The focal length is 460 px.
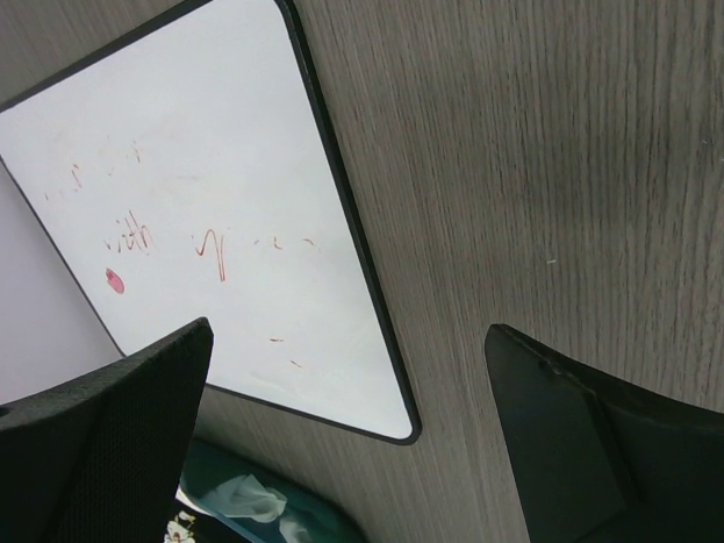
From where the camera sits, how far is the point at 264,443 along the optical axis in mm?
469

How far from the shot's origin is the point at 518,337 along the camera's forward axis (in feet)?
0.411

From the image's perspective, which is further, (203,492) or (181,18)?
(203,492)

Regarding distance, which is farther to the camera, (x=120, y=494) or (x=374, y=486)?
(x=374, y=486)

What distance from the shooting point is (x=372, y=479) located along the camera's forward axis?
15.13 inches

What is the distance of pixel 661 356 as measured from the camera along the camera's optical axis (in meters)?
0.192

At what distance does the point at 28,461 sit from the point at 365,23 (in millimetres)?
186

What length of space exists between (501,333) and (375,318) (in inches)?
5.64

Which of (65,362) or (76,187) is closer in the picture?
(76,187)

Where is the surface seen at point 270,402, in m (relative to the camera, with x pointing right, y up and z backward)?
(-0.082, -0.117, -0.407)

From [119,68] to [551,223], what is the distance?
0.272 meters

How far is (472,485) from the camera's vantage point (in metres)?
0.312

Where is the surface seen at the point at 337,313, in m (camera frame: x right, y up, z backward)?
(-0.015, -0.026, -0.290)

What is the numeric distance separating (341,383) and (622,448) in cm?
26.5

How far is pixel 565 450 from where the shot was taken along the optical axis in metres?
0.094

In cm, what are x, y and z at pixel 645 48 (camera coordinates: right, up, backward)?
(9.0, 7.1, -14.3)

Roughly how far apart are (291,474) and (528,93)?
1.427 feet

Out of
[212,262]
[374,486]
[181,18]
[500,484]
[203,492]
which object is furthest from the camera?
[203,492]

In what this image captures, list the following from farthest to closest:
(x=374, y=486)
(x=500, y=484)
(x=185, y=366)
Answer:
(x=374, y=486), (x=500, y=484), (x=185, y=366)

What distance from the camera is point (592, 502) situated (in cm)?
8.4

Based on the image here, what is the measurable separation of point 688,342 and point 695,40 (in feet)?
0.373

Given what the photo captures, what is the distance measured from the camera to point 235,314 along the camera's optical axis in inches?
14.16

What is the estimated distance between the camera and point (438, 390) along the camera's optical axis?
28.1 cm
